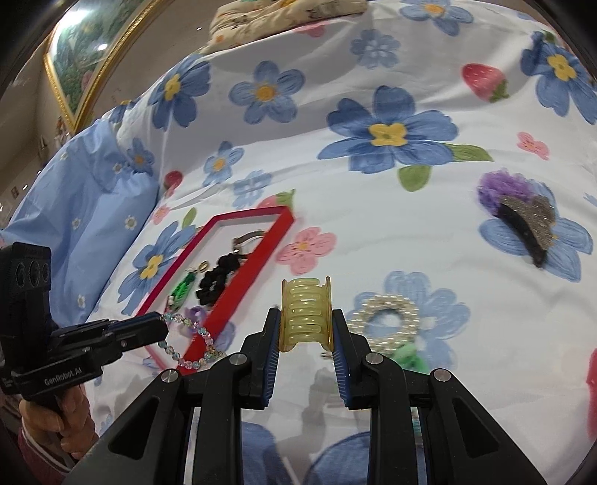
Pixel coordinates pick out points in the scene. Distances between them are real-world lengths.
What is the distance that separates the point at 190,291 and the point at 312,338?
30.7cm

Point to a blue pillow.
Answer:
[82,208]

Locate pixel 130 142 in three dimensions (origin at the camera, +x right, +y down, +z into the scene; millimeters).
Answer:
(-642, -421, 594)

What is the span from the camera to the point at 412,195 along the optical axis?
27.3 centimetres

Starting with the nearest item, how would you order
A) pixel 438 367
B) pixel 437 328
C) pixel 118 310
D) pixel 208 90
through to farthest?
pixel 438 367 → pixel 437 328 → pixel 118 310 → pixel 208 90

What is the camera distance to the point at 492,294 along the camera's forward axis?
0.150 m

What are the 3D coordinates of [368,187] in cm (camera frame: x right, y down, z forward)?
(9.4, -9.9, 31.6)

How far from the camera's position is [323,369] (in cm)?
17.7

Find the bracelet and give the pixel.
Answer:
[194,340]

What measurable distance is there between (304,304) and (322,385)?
9.8 centimetres

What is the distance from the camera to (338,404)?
150 mm

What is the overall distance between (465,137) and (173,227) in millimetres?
706

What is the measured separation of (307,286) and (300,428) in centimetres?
12.1

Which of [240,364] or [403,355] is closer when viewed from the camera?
[240,364]

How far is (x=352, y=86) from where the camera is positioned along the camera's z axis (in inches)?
15.32

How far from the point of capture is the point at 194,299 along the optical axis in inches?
12.90

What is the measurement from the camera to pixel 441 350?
0.478 feet

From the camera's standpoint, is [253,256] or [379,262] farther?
[253,256]

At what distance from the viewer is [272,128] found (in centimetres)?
48.4

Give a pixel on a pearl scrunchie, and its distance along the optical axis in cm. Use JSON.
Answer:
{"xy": [388, 320], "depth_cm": 18.5}
